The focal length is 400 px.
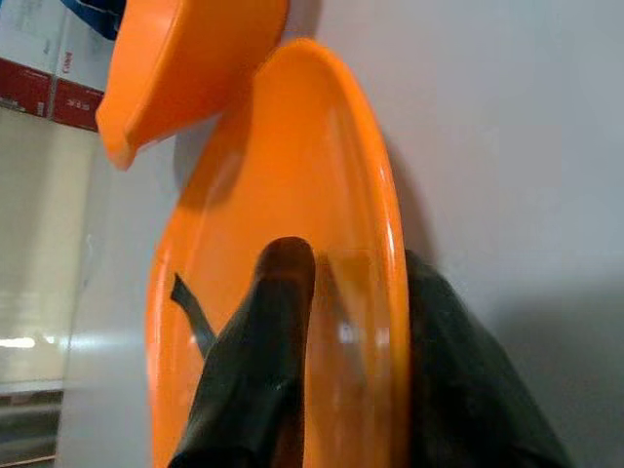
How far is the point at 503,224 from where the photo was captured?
8.2cm

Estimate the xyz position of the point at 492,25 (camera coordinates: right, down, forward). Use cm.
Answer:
(4.2, -4.6, 9.1)

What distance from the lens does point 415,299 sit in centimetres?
7.4

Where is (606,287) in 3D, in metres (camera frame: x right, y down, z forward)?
(0.050, 0.010, 0.067)

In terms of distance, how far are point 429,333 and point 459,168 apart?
0.139 ft

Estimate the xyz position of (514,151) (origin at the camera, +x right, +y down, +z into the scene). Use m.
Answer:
(0.043, -0.016, 0.083)

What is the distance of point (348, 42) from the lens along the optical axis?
12.9 cm

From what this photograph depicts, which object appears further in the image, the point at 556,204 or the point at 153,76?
the point at 153,76

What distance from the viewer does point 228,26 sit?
14.4 cm

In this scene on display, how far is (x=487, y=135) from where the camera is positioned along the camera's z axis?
88 millimetres

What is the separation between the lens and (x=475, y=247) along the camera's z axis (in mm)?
84

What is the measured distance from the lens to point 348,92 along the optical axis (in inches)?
4.09

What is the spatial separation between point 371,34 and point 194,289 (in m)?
0.167

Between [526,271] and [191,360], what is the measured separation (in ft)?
0.625

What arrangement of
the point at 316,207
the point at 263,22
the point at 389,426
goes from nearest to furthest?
the point at 389,426, the point at 316,207, the point at 263,22

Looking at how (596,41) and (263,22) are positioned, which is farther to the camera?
(263,22)

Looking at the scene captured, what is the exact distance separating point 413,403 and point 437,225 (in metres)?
0.043

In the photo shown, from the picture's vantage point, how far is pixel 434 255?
0.299ft

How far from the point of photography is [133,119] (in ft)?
0.527

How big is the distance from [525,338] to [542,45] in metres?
0.060

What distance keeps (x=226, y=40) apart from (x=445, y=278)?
12.0 centimetres

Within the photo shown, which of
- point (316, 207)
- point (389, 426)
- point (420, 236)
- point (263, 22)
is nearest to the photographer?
point (389, 426)

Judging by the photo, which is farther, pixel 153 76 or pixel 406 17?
pixel 153 76
